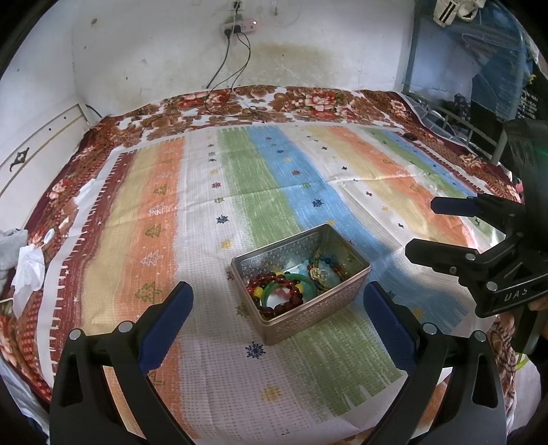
Q: what is distance of the metal tin near <301, 284> to the camera
Answer in a sentence.
A: I'd estimate 28.2 cm.
Q: Between the striped bedspread near <267, 192> and the point at <344, 316>, which is further from where the shot was taken? Answer in a sentence.
A: It would be the striped bedspread near <267, 192>.
Q: Depth of the point at <345, 262> from the viewer? Tell me briefly.
A: About 26.9 cm from the camera.
Q: Along the viewing direction, how far away is the point at <209, 206>? Tell me briefly.
A: Looks like 40.3 cm.
